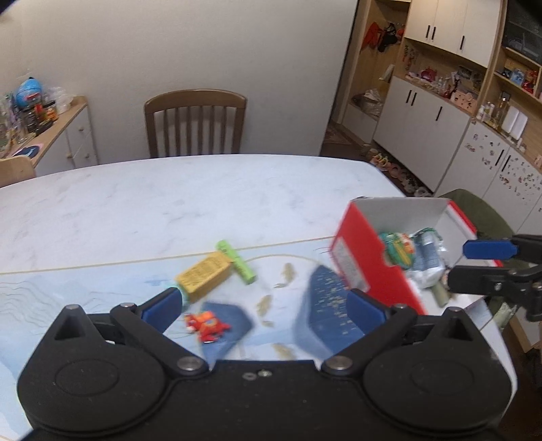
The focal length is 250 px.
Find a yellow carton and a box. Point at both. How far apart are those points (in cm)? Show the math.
Yellow carton: at (213, 270), depth ≈ 32.7 cm
Box: at (356, 247), depth ≈ 34.7 cm
Difference in the image plane ≈ 20.1 cm
Depth difference = 34.7 - 32.7 = 2.0 cm
Straight-line distance = √(difference in the image plane² + depth difference²) = √(20.1² + 2.0²) = 20.2 cm
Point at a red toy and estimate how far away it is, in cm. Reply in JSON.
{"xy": [204, 323], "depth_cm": 28.8}
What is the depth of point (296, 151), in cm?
145.6
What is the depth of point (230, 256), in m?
0.369
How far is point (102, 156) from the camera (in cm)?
106.5
